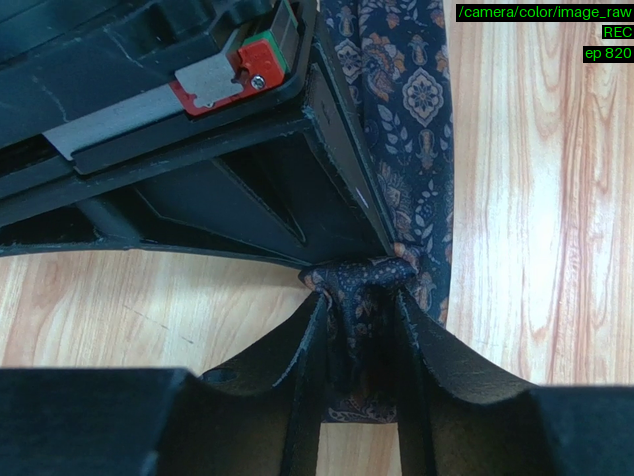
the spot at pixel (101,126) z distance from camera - 8cm.
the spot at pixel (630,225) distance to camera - 15cm.
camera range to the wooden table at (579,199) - 15cm.
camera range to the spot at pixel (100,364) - 17cm.
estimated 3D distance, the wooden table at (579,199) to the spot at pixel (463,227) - 5cm.
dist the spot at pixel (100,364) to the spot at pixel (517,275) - 16cm.
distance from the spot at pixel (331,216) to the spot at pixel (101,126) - 6cm.
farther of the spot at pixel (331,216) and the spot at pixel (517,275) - The spot at pixel (517,275).
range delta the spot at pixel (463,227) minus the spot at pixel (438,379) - 9cm.
